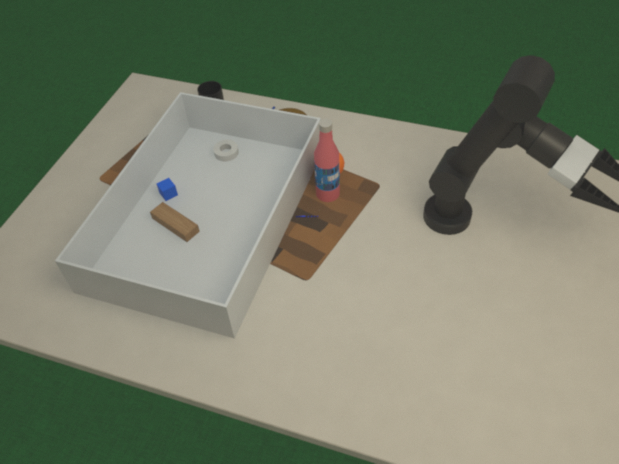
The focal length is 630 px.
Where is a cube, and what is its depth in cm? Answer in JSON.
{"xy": [167, 189], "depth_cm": 157.6}
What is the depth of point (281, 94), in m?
3.323
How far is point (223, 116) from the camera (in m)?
1.703
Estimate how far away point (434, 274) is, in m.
1.419
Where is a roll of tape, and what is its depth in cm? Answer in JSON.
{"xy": [226, 155], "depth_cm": 167.2}
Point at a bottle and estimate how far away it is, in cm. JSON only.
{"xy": [326, 164], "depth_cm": 147.5}
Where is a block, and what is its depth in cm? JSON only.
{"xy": [175, 222], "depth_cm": 151.4}
